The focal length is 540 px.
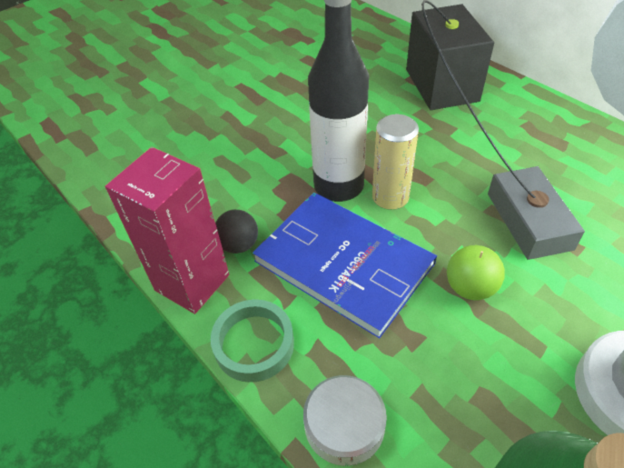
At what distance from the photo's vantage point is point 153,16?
3.793ft

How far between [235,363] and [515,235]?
402 mm

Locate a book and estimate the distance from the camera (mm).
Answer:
(346, 263), 689 mm

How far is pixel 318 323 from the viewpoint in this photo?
655 millimetres

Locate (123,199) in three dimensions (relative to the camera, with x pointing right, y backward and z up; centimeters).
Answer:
(-19.1, -54.2, 3.5)

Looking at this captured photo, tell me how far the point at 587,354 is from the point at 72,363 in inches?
48.95

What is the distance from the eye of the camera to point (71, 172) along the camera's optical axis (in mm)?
849

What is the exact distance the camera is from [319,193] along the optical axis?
789 mm

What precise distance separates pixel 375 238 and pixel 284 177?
19.0cm

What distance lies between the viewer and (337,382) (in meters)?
0.569

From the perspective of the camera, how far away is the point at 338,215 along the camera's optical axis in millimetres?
741

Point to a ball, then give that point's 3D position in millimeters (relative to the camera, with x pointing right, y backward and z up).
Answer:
(236, 231), at (-97, -687, 3)

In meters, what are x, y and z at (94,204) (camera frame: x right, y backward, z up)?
(-0.327, -0.801, 0.045)

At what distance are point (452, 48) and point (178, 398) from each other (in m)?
1.009

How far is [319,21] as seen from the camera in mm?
1112

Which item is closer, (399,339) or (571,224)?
(399,339)

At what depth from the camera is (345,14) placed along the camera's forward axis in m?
0.588

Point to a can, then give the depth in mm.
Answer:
[394,161], 692 mm

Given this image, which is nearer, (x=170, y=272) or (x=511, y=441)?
(x=511, y=441)

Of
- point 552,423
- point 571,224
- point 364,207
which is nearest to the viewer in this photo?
point 552,423
